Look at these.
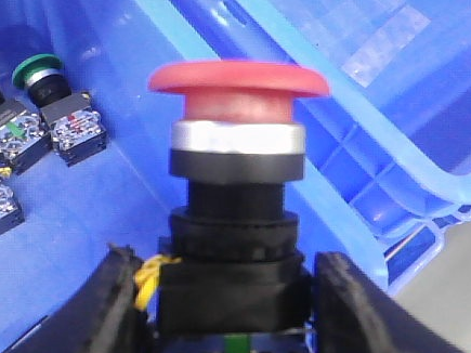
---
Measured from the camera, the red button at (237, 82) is 0.101 m away.
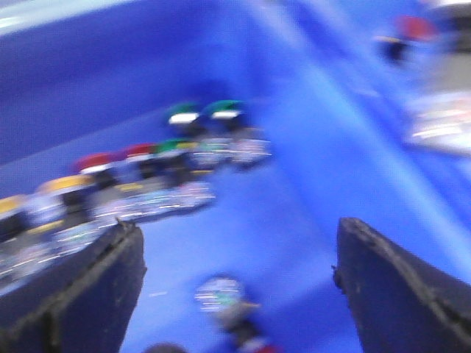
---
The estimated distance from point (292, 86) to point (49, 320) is 0.286 m.
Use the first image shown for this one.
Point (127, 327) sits 0.092 m from the camera.
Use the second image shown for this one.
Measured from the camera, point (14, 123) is 0.336 m away.
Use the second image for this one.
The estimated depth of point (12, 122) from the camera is 0.333 m.
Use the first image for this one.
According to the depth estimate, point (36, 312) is 0.346 m from the camera.
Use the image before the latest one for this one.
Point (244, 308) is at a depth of 0.104 m.
